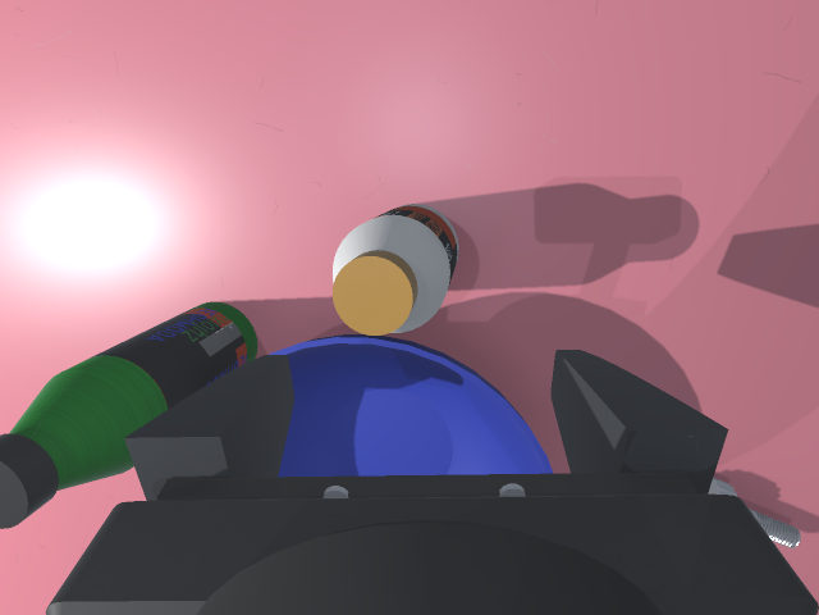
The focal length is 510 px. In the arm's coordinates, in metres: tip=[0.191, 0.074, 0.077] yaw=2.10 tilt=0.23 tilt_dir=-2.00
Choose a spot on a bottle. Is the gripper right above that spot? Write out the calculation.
Bottle: at (394, 270)
Where the gripper would land: (453, 275)
Error right in the image ~ -0.014 m
Error up in the image ~ 0.026 m
Image right, in the arm's axes = (cos(yaw), sin(yaw)) = (cos(2.10), sin(2.10)) = (-0.505, 0.863)
Image up, in the arm's axes = (-sin(yaw), cos(yaw)) = (-0.863, -0.505)
Move = error right * image right + error up * image up = -0.014 * (-0.505, 0.863) + 0.026 * (-0.863, -0.505) = (-0.015, -0.025) m
New position = tip + move = (0.191, 0.074) + (-0.015, -0.025) = (0.176, 0.049) m
Length of the move = sqrt((-0.015)**2 + (-0.025)**2) = 0.029 m
Lined up (within 0.02 m)? 0.029 >= 0.02, so no
